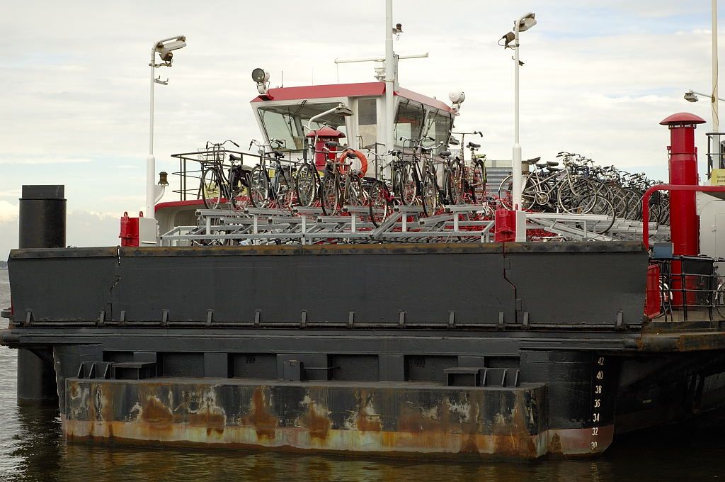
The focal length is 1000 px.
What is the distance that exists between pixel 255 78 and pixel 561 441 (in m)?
8.94

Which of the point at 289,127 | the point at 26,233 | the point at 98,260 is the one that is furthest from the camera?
the point at 289,127

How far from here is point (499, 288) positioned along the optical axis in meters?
10.2

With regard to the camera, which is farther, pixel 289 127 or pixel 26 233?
pixel 289 127

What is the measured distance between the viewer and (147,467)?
10164 mm

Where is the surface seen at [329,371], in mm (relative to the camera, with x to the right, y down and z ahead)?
(-346, 1367, 10508)

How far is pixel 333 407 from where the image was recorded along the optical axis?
10.2 metres

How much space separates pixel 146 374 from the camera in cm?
1101

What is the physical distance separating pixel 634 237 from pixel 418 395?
5.87 m

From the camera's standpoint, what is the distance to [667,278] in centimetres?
1095

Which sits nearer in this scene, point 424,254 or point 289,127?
point 424,254

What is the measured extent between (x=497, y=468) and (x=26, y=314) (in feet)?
19.1

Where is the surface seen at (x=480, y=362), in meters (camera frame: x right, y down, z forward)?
(1.19, 1.22, 10.05)

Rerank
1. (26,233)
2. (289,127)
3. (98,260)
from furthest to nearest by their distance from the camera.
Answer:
(289,127), (26,233), (98,260)

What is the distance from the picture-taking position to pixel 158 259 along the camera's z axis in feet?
36.9

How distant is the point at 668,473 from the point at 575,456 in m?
1.09

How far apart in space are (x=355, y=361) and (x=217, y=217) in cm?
412

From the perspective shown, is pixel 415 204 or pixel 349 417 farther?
pixel 415 204

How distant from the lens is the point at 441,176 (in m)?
14.1

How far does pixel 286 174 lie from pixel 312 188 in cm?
62

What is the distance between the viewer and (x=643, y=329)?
979 centimetres

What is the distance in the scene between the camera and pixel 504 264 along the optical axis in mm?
10164

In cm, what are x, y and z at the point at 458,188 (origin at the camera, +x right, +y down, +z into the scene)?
(132, -72, 1378)
